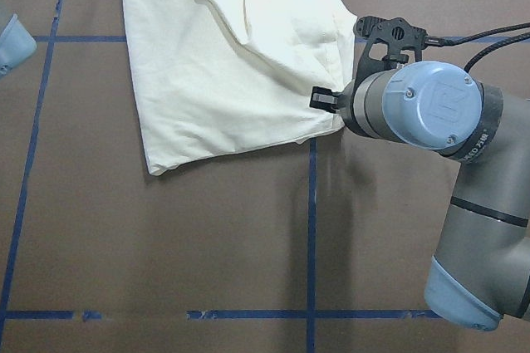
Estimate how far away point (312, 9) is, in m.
0.905
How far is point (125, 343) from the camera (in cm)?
73.9
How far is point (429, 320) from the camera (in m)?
0.760
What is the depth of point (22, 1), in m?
0.921
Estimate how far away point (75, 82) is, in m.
0.867
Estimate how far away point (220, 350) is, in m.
0.739
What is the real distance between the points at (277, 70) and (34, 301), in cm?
45.2
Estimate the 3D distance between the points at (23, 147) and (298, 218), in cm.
40.6
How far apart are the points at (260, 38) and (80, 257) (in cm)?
39.1
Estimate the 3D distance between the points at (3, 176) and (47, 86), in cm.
14.1
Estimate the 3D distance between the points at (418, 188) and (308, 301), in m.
0.214
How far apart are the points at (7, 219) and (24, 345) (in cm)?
16.8
